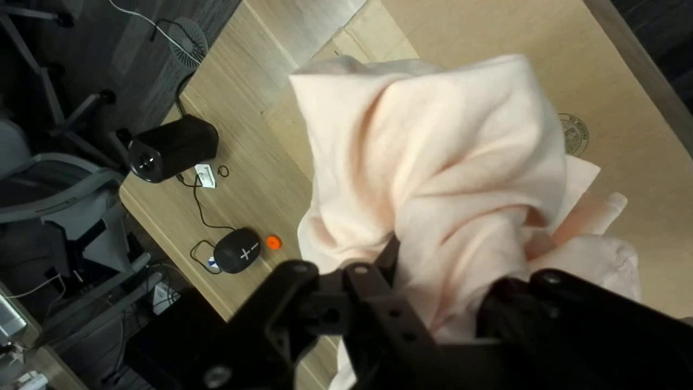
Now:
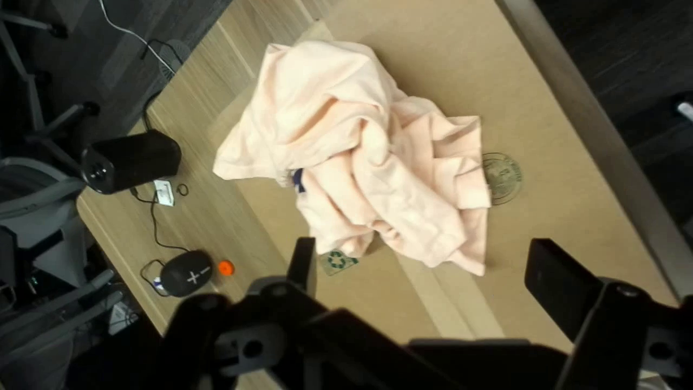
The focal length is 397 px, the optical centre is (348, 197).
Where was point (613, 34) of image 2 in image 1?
out of view
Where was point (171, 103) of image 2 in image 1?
[204, 87]
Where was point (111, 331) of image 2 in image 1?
[156, 311]
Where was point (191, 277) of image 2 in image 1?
[244, 254]
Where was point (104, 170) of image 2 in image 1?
[151, 159]
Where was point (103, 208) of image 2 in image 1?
[145, 195]
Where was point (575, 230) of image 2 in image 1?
[641, 181]
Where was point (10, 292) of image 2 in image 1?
[59, 282]
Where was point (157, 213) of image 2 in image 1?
[200, 195]
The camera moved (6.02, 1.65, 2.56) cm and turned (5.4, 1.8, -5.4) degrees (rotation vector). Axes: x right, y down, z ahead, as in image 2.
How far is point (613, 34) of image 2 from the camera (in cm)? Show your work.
Same point in image 1: out of view, so can't triangulate
Depth ≈ 110.2 cm
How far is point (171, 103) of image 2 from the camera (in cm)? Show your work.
Same point in image 1: (204, 87)
Lens distortion: small
Without the rotation = (204, 87) rotated by (-5.4, -1.8, 5.4) degrees = (202, 112)
Shift in x = 202 - 171 = 31 px
Pixels from centre = 202 - 348 = -146 px
Depth = (focal length × move right - pixels from centre × move ahead) / shift = (397 × 6.02 - (-146) × 2.56) / 31 = (2389.94 - (-373.76)) / 31 = 2763.7 / 31 = 89.2 cm
